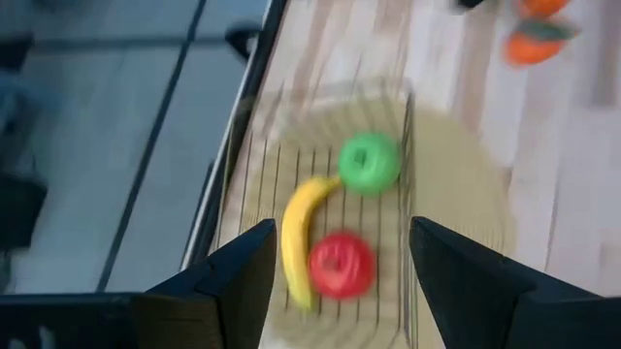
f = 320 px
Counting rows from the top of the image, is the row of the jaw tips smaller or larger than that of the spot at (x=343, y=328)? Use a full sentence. The row number is smaller for the jaw tips.
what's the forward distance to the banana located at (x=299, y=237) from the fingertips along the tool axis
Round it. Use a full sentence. Ignoring sideways offset, the banana located at (x=299, y=237) is ahead of the fingertips along the gripper's pointing direction by 27cm.
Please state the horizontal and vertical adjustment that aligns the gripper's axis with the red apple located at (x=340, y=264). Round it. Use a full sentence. In the end effector's frame, pointing the fingers straight at the red apple located at (x=340, y=264) calls for a shift of 2cm to the right and 16cm down.
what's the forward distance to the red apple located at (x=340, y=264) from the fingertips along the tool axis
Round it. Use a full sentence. Ignoring sideways offset, the red apple located at (x=340, y=264) is ahead of the fingertips along the gripper's pointing direction by 20cm.
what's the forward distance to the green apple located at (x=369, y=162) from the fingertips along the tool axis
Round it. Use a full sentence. Ignoring sideways offset, the green apple located at (x=369, y=162) is ahead of the fingertips along the gripper's pointing direction by 26cm.
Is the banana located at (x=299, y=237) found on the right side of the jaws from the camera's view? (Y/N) N
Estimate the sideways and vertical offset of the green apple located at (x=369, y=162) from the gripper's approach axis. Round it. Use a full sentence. The alignment correction needed for the green apple located at (x=369, y=162) in the end effector's frame is 6cm to the right and 5cm down.
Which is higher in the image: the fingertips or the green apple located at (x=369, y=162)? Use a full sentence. In the image, the green apple located at (x=369, y=162) appears higher than the fingertips.
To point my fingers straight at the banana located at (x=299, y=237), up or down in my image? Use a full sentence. Per the wrist feed, pointing the jaws at the banana located at (x=299, y=237) needs a move down.
